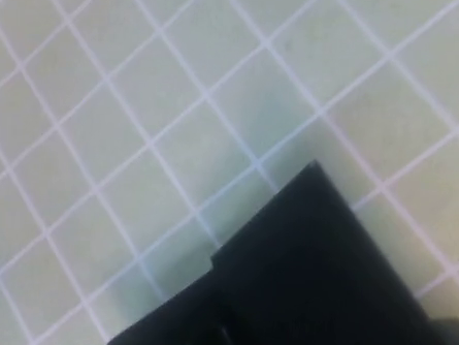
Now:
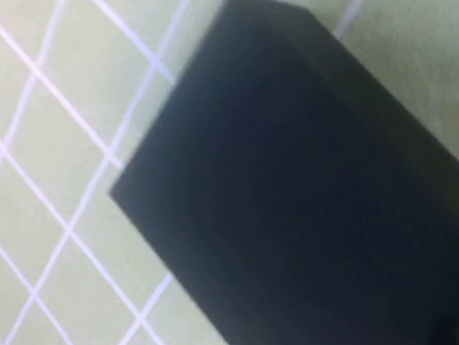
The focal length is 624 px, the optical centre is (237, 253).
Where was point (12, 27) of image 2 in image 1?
[38, 200]
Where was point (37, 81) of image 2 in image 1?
[45, 240]
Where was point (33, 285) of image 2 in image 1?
out of view
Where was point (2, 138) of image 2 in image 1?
out of view
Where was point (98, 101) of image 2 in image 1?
[88, 268]
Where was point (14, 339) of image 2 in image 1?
out of view
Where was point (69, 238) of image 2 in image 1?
out of view
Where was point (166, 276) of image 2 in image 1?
out of view
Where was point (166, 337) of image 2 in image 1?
out of view
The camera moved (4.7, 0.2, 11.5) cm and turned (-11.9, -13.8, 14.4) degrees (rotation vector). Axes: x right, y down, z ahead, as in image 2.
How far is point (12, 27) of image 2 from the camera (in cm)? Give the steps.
In image 1: (38, 200)
Lens distortion: small
Without the rotation = (38, 200) rotated by (11.9, 13.8, -14.4) degrees = (167, 105)
Shift in x = 167 - 12 = 155 px
Pixels from centre = 167 - 237 = -70 px
Depth = (focal length * move right - pixels from centre * move ahead) / shift = (624 * 4.7 - (-70) * 11.5) / 155 = (2932.8 - (-805)) / 155 = 3737.8 / 155 = 24.1 cm
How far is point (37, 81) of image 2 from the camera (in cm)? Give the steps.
In image 1: (45, 240)
Lens distortion: small
Without the rotation = (45, 240) rotated by (11.9, 13.8, -14.4) degrees = (185, 141)
Shift in x = 185 - 37 = 148 px
Pixels from centre = 185 - 237 = -52 px
Depth = (focal length * move right - pixels from centre * move ahead) / shift = (624 * 4.7 - (-52) * 11.5) / 148 = (2932.8 - (-598)) / 148 = 3530.8 / 148 = 23.9 cm
